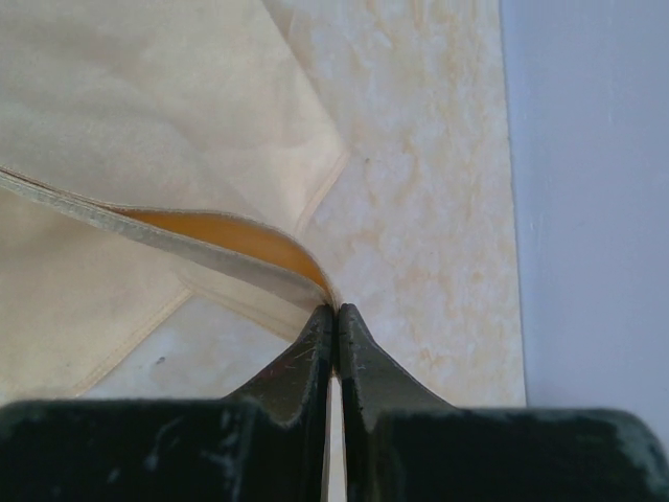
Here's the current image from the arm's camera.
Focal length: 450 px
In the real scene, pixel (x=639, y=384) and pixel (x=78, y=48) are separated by 60 centimeters, point to point.
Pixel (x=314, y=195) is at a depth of 33 centimeters.
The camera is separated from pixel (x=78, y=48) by 22 centimeters.
